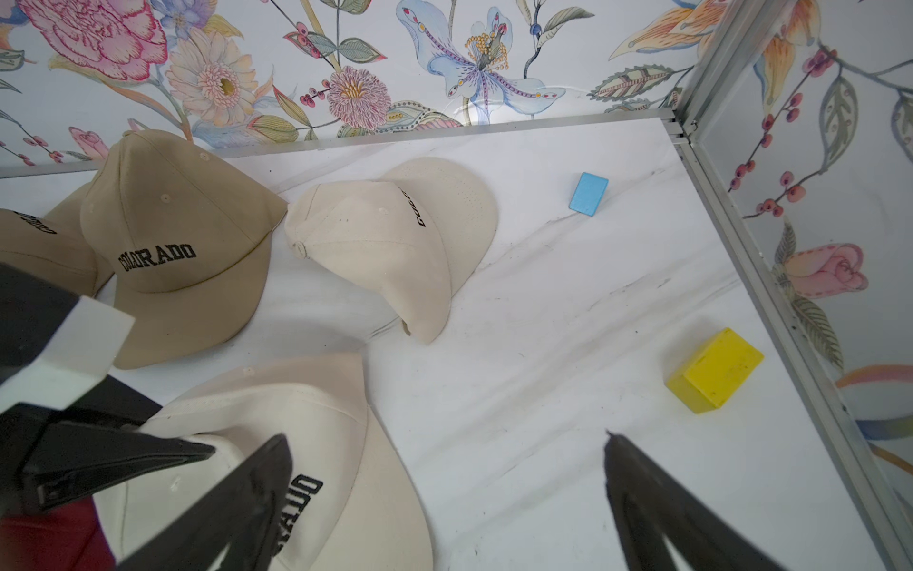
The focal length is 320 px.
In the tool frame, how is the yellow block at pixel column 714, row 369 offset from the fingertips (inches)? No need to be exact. Right 8 in, down 3 in and forward 5 in.
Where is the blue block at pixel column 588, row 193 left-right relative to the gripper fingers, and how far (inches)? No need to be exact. Right 6 in.
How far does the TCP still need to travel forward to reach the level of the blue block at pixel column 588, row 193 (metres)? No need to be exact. About 0.29 m.
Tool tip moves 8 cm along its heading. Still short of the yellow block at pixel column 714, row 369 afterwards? Yes.
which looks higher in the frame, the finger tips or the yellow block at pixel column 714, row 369 The yellow block at pixel column 714, row 369.
